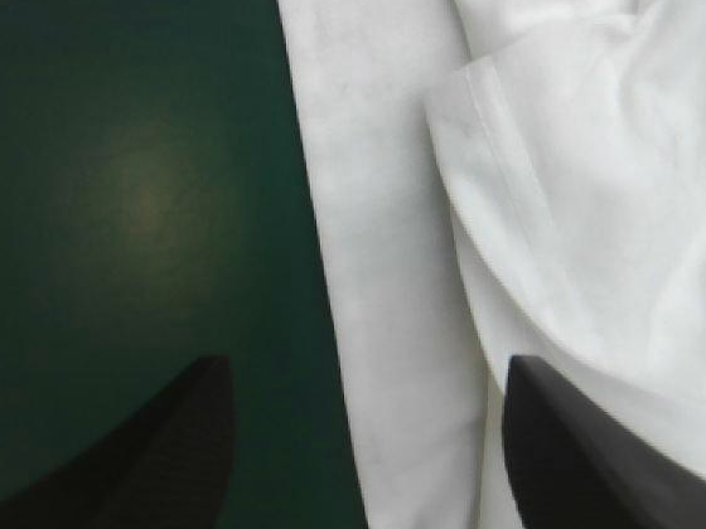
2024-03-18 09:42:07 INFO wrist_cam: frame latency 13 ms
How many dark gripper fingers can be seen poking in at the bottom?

There are two dark gripper fingers.

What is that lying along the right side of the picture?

White cloth

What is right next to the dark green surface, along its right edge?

A strip of white material is next to the dark green surface.

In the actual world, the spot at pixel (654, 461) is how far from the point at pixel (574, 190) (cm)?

~8.7 centimeters

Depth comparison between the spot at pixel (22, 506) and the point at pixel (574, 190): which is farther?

the point at pixel (574, 190)

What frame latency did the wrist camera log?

13 ms

